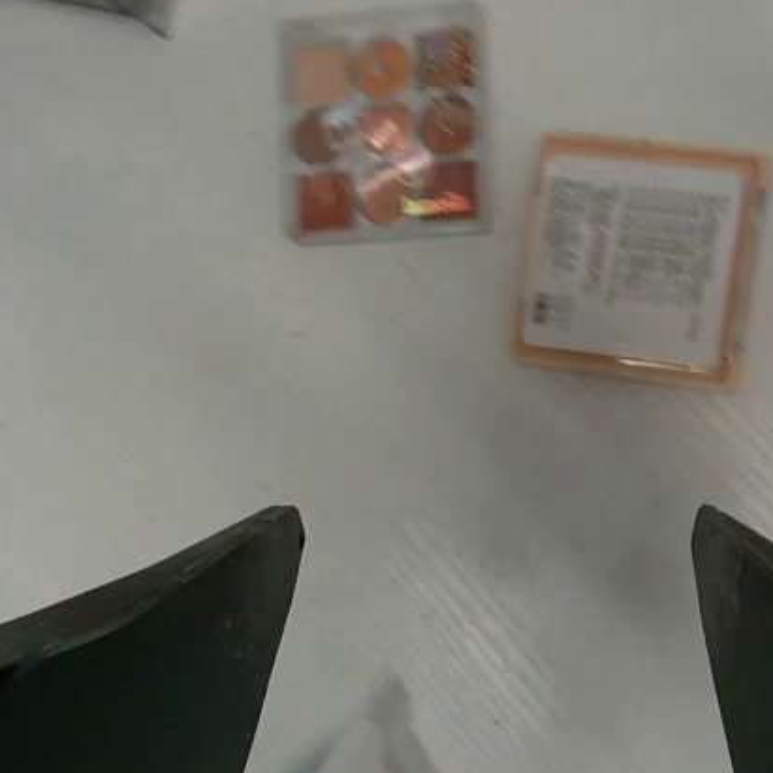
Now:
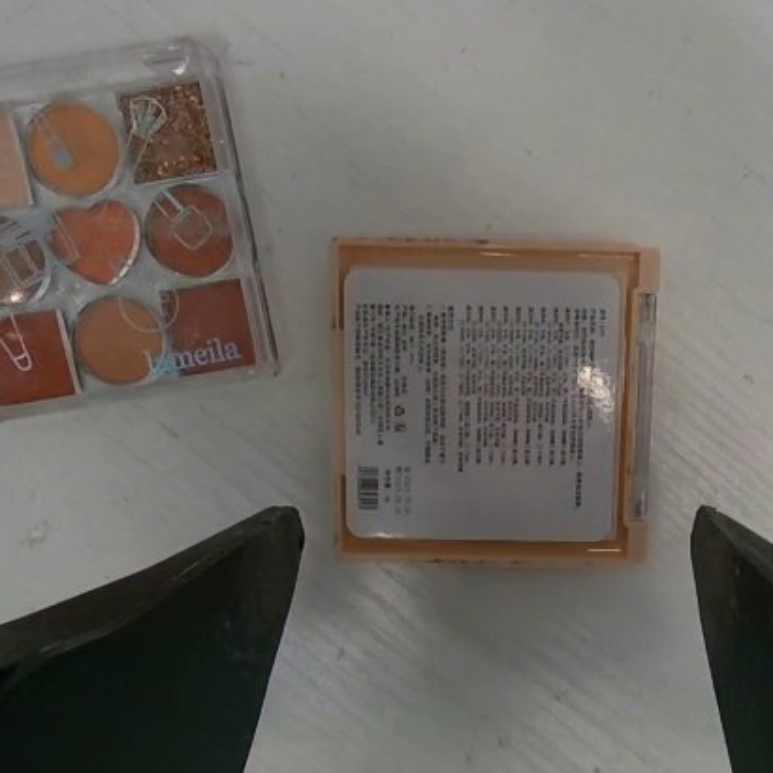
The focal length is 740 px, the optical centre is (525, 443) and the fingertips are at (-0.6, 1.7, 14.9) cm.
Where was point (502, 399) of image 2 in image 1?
[646, 254]
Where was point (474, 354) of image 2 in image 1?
[630, 220]
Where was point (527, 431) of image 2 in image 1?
[660, 279]
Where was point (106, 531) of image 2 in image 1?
[347, 334]
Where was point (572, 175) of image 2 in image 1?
[716, 110]
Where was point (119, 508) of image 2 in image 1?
[361, 315]
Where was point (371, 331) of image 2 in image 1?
[560, 198]
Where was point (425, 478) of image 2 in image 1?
[582, 305]
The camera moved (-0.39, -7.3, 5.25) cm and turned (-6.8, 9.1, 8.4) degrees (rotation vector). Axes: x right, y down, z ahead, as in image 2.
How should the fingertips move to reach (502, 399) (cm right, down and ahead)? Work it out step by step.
Same point in image 1: (646, 254)
Lens distortion: small
Corrected for the turn = (646, 254) rotated by (6.8, -9.1, -8.4) degrees = (494, 152)
Disparity in y = 152 - 399 = -247 px
Pixels from centre = 152 - 443 = -291 px
Depth = (focal length · move down - pixels from centre · move ahead) / disparity = (740 · (-7.3) - (-291) · 5.25) / (-247) = (-5402 - (-1527.75)) / (-247) = -3874.25 / (-247) = 15.7 cm
Right of the camera = (x - centre x) · depth / focal length = (502 - 525) · 15.7 / 740 = -0.5 cm
Down from the camera = (y - centre y) · depth / focal length = (399 - 443) · 15.7 / 740 = -0.9 cm
From the fingertips = (right, down, depth) - fingertips = (-0.5, -0.9, 15.7) - (-0.6, 1.7, 14.9) = (0.1, -2.6, 0.8) cm
If I closed now, would that point be between the fingertips? no
